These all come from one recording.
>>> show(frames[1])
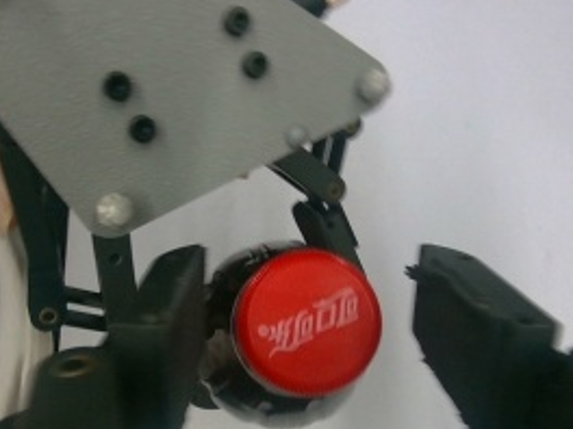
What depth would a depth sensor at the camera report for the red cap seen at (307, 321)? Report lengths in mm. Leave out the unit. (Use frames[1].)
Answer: 105
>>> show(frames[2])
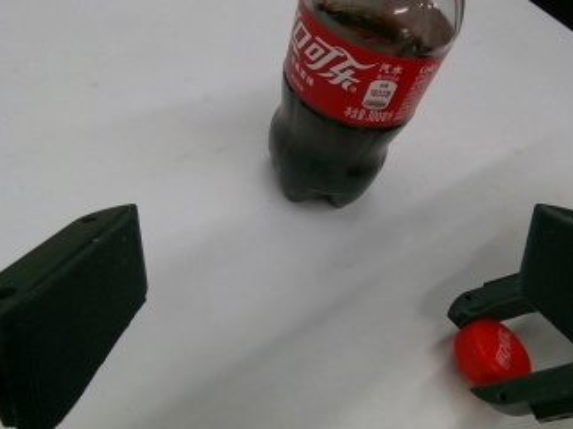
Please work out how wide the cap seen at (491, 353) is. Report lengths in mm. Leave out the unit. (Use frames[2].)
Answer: 28
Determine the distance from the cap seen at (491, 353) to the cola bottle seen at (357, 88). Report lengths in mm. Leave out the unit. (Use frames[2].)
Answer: 120
